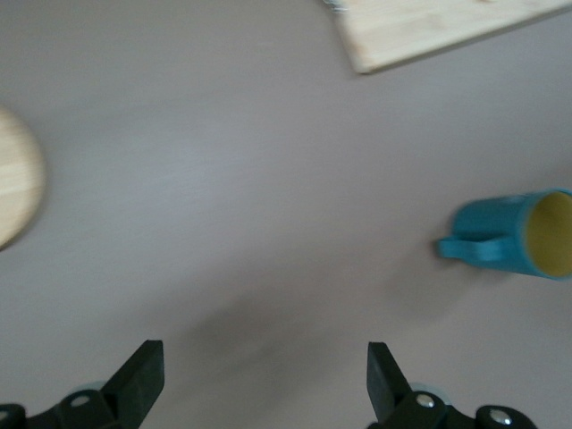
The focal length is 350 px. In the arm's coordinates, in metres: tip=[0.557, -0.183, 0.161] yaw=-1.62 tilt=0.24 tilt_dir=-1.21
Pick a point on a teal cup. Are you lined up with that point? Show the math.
Teal cup: pixel (515, 232)
Spot straight below the gripper: (240, 286)
Error right in the image ≈ 0.231 m
Error up in the image ≈ 0.046 m
Image right, in the arm's axes = (cos(yaw), sin(yaw)) = (cos(-1.62), sin(-1.62)) = (-0.049, -0.999)
Image up, in the arm's axes = (-sin(yaw), cos(yaw)) = (0.999, -0.049)
Move = error right * image right + error up * image up = 0.231 * (-0.049, -0.999) + 0.046 * (0.999, -0.049) = (0.035, -0.233) m
New position = tip + move = (0.557, -0.183) + (0.035, -0.233) = (0.592, -0.416) m
Length of the move = sqrt(0.035^2 + (-0.233)^2) = 0.236 m
Lined up (within 0.02 m)? 0.236 >= 0.02, so no
